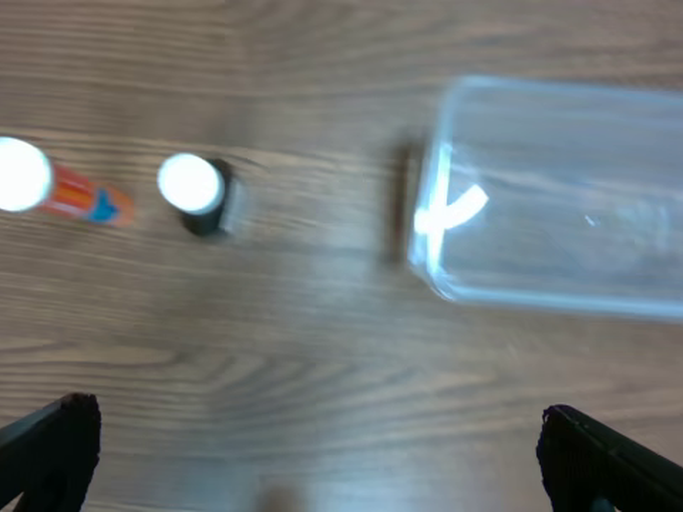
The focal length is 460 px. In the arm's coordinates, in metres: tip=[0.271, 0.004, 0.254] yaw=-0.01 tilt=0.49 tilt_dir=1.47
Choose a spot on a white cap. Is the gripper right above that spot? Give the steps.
White cap: at (10, 169)
Going straight down, the gripper lands at: (298, 313)
Offset right in the picture ~ -0.139 m
Offset up in the picture ~ 0.079 m
Picture right, in the arm's axes = (cos(yaw), sin(yaw)) = (cos(-0.01), sin(-0.01)) = (1.000, -0.010)
Picture up, in the arm's axes = (-sin(yaw), cos(yaw)) = (0.010, 1.000)
Move = offset right * picture right + offset up * picture up = -0.139 * (1.000, -0.010) + 0.079 * (0.010, 1.000) = (-0.138, 0.080) m
Target = tip + move = (0.271, 0.004) + (-0.138, 0.080) = (0.133, 0.084) m
Length of the move = sqrt((-0.138)**2 + 0.080**2) = 0.160 m
Lined up (within 0.02 m)? 0.160 >= 0.02, so no
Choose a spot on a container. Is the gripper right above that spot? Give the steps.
Container: at (592, 198)
Going straight down, the gripper lands at: (298, 313)
Offset right in the picture ~ 0.235 m
Offset up in the picture ~ 0.092 m
Picture right, in the arm's axes = (cos(yaw), sin(yaw)) = (cos(-0.01), sin(-0.01)) = (1.000, -0.010)
Picture up, in the arm's axes = (-sin(yaw), cos(yaw)) = (0.010, 1.000)
Move = offset right * picture right + offset up * picture up = 0.235 * (1.000, -0.010) + 0.092 * (0.010, 1.000) = (0.236, 0.090) m
Target = tip + move = (0.271, 0.004) + (0.236, 0.090) = (0.507, 0.094) m
Length of the move = sqrt(0.236**2 + 0.090**2) = 0.253 m
Lined up (within 0.02 m)? 0.253 >= 0.02, so no
